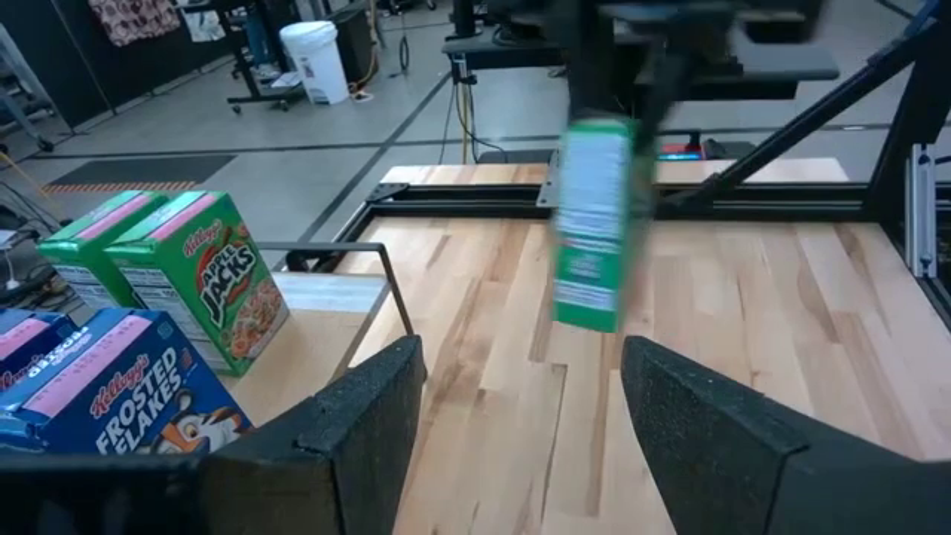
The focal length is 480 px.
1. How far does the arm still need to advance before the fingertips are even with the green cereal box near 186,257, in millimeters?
199 millimeters
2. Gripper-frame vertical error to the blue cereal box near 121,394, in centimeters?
7.0 centimeters down
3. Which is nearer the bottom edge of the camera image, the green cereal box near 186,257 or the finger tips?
the finger tips
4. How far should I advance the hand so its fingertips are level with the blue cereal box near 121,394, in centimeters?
8.6 centimeters
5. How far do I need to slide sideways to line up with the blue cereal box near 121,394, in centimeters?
17.2 centimeters left
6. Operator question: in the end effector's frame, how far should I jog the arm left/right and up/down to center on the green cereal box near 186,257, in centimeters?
20.2 centimeters left and 4.2 centimeters down
